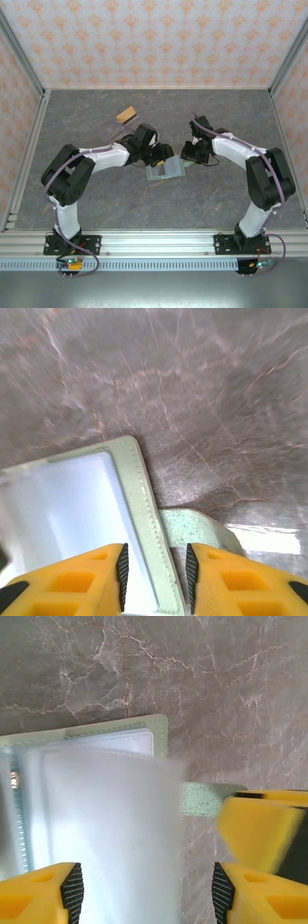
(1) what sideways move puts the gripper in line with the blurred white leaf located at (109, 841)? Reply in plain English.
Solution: 18 mm to the left, roughly.
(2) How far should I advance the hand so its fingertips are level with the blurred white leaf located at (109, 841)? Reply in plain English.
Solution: Approximately 47 mm.
